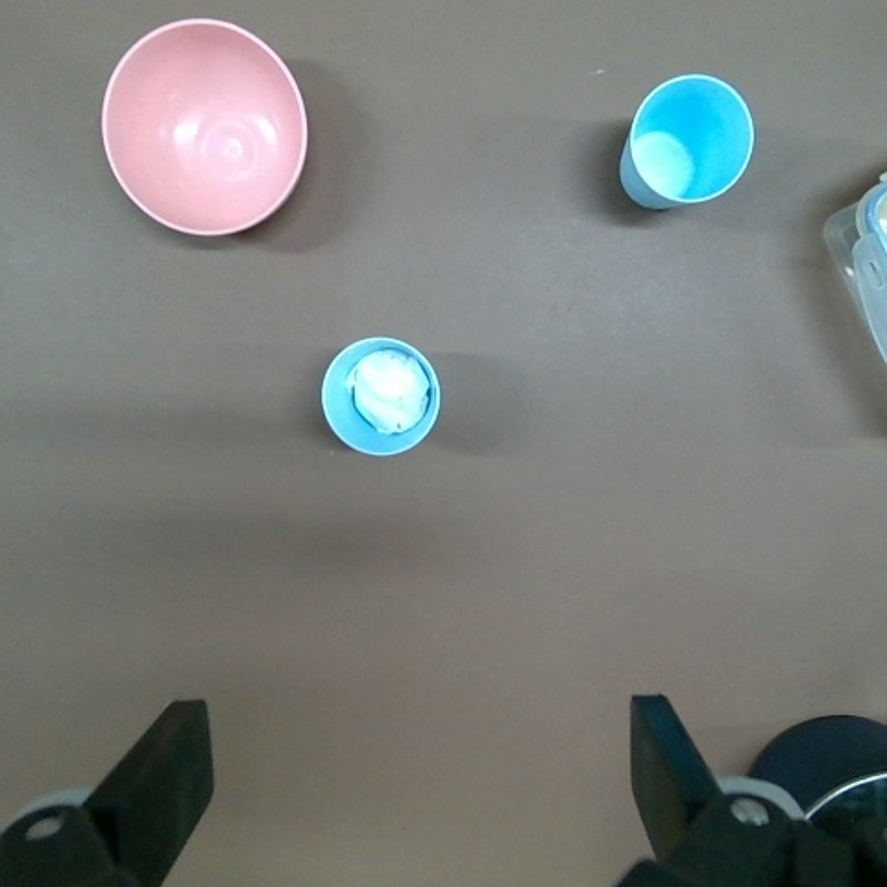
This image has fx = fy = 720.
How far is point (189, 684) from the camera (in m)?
0.581
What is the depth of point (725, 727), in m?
0.590
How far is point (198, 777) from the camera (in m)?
0.143
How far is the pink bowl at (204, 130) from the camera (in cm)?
46.8
